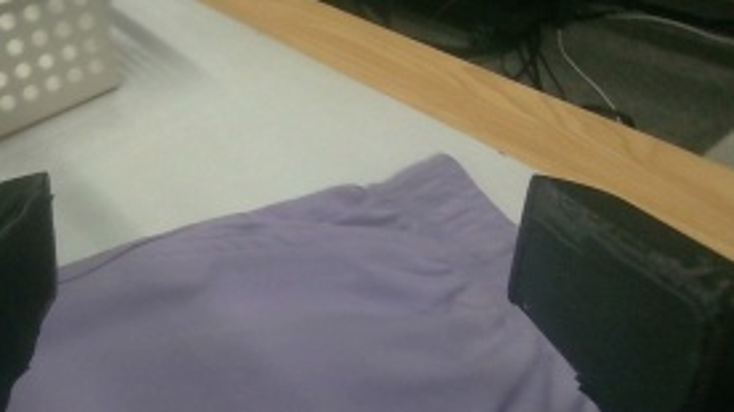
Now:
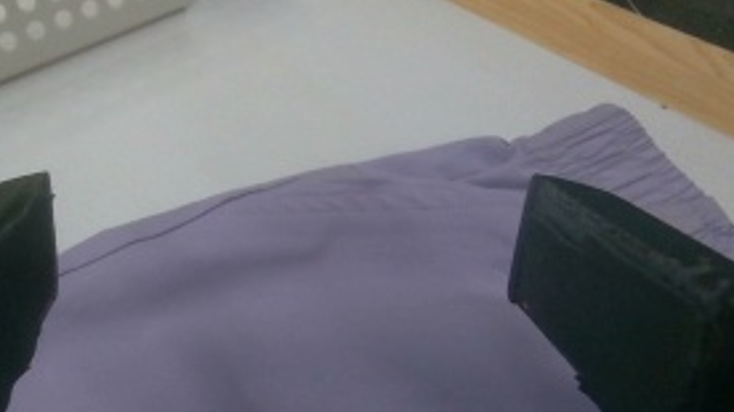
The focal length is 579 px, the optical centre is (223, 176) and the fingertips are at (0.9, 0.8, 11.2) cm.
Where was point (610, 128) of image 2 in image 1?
[441, 173]
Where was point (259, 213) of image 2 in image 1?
[159, 256]
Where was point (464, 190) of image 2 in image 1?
[323, 229]
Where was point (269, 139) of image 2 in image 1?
[175, 195]
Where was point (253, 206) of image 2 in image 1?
[154, 250]
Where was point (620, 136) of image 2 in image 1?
[450, 179]
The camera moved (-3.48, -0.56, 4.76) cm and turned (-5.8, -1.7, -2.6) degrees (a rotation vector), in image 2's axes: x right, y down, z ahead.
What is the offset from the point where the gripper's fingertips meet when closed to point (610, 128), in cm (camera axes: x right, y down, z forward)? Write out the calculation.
In image 1: (441, 173)
Lens distortion: small
With the camera's turn undone = (441, 173) rotated by (5.8, 1.7, 2.6) degrees = (463, 124)
Disparity in x = 463 - 610 = -147 px
Pixels from centre = 463 - 223 = 240 px
Depth = (focal length × move right - pixels from centre × move ahead) / disparity = (579 × (-3.48) - 240 × 4.76) / (-147) = (-2014.92 - 1142.4) / (-147) = -3157.32 / (-147) = 21.5 cm
Right of the camera = (x - centre x) × depth / focal length = (610 - 223) × 21.5 / 579 = 14.4 cm
Down from the camera = (y - centre y) × depth / focal length = (128 - 176) × 21.5 / 579 = -1.8 cm
Offset = (right, down, depth) - fingertips = (14.4, -1.8, 21.5) - (0.9, 0.8, 11.2) = (13.5, -2.6, 10.3) cm
Would the fingertips close on that exact spot? no
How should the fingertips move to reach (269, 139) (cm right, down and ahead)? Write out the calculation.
In image 1: (175, 195)
Lens distortion: small
With the camera's turn undone = (175, 195) rotated by (5.8, 1.7, 2.6) degrees = (193, 135)
Disparity in x = 193 - 269 = -76 px
Pixels from centre = 193 - 223 = -30 px
Depth = (focal length × move right - pixels from centre × move ahead) / disparity = (579 × (-3.48) - (-30) × 4.76) / (-76) = (-2014.92 - (-142.8)) / (-76) = -1872.12 / (-76) = 24.6 cm
Right of the camera = (x - centre x) × depth / focal length = (269 - 223) × 24.6 / 579 = 2.0 cm
Down from the camera = (y - centre y) × depth / focal length = (139 - 176) × 24.6 / 579 = -1.6 cm
Offset = (right, down, depth) - fingertips = (2.0, -1.6, 24.6) - (0.9, 0.8, 11.2) = (1.1, -2.4, 13.4) cm
Would the fingertips close on that exact spot? no
